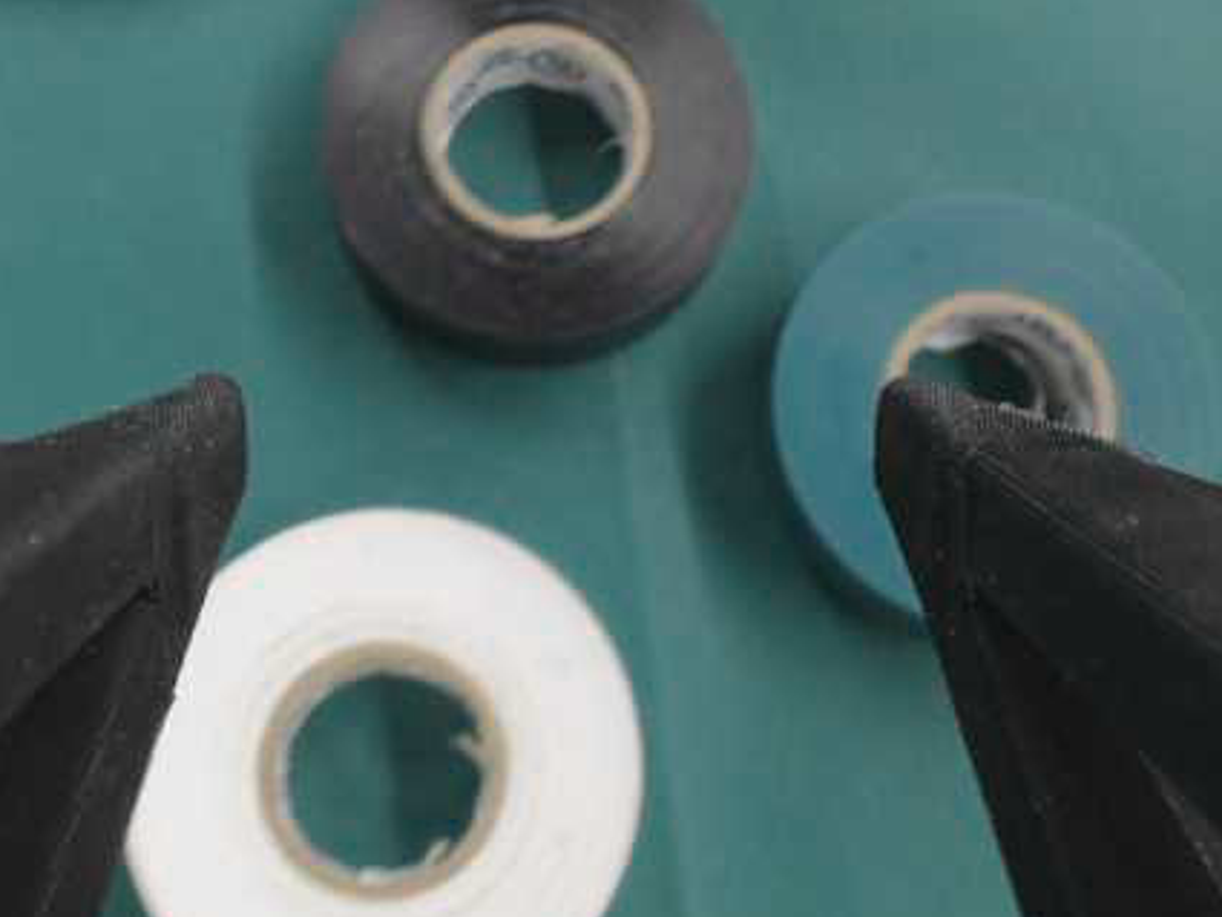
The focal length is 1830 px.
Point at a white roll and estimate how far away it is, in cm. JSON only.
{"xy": [352, 596], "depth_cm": 27.5}
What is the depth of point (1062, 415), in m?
0.30
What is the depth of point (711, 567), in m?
0.30
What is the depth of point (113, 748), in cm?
13.6
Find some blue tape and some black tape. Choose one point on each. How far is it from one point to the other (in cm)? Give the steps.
Blue tape: at (947, 245), depth ~ 29.4 cm
Black tape: at (576, 294), depth ~ 28.9 cm
Difference across the image ~ 6.0 cm
Depth difference = 29.4 - 28.9 = 0.5 cm
Distance = sqrt(difference across the image**2 + depth difference**2) = sqrt(6.0**2 + 0.5**2) = 6.0 cm
